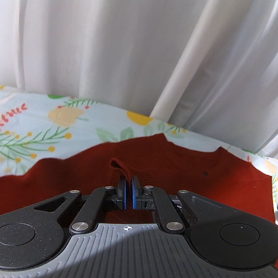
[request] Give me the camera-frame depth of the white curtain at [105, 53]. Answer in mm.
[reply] approx. 278 mm
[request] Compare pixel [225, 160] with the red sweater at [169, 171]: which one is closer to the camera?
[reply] the red sweater at [169, 171]
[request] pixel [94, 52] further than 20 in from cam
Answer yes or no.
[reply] no
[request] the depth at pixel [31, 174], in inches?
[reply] approx. 6.9 in
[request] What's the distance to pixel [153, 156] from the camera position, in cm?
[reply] approx. 27.6 cm
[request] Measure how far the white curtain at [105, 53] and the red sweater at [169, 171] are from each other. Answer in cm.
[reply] approx. 25.6 cm
